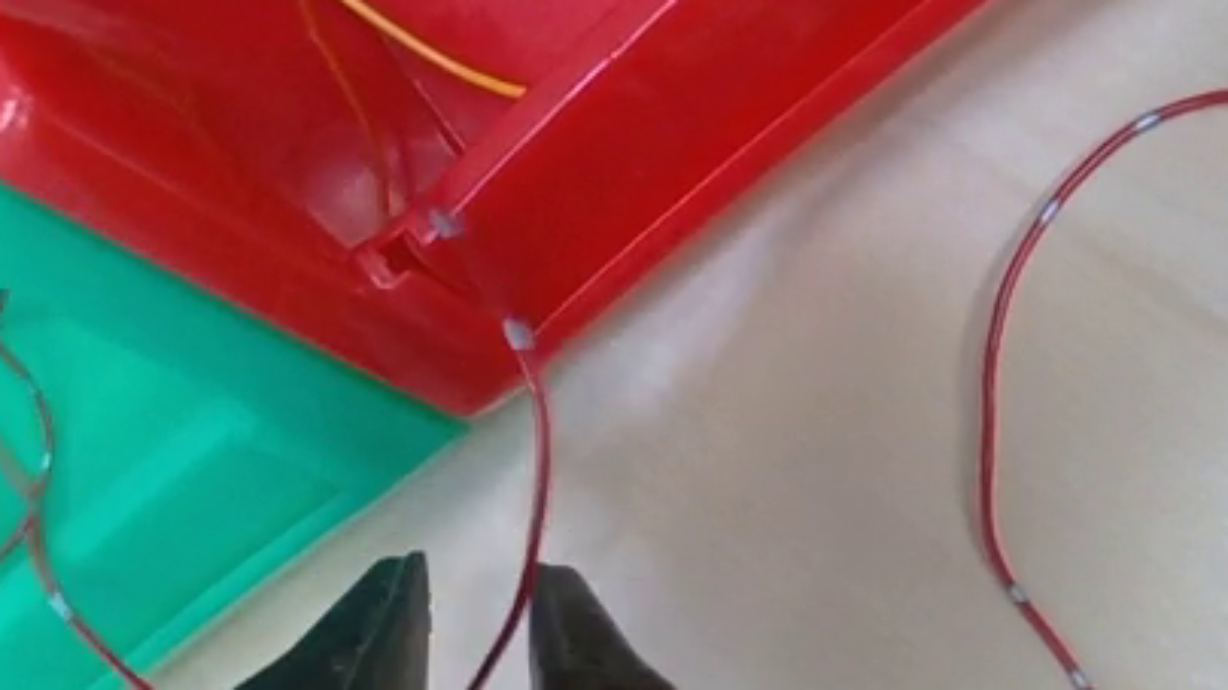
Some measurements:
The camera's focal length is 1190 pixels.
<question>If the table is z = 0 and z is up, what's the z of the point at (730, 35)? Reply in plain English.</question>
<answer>Its height is 3.9 centimeters.</answer>
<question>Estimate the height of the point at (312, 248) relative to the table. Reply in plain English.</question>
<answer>Its height is 5.2 centimeters.</answer>
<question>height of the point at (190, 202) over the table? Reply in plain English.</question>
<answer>It's 6.4 centimeters up.</answer>
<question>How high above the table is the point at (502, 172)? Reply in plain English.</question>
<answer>Its height is 4.3 centimeters.</answer>
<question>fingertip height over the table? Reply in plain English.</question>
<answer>The tips are 3.0 centimeters up.</answer>
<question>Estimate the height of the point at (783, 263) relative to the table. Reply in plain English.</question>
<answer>It's 0.0 centimeters up.</answer>
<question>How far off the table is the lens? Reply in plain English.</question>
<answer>It's 15.9 centimeters up.</answer>
